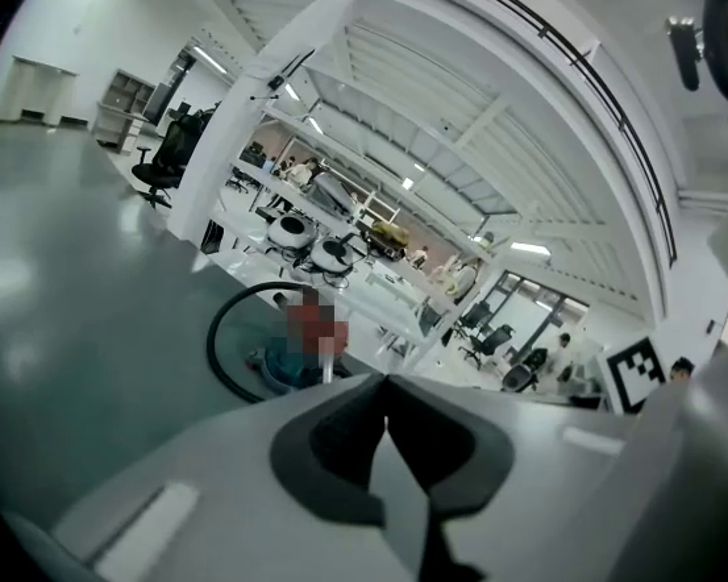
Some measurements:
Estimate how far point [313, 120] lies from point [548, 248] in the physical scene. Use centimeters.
587.4
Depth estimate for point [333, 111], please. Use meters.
1.392
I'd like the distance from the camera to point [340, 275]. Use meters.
1.469
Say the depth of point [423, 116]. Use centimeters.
219.2
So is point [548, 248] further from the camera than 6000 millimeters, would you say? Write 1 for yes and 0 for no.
0
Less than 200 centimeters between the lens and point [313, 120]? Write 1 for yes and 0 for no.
0
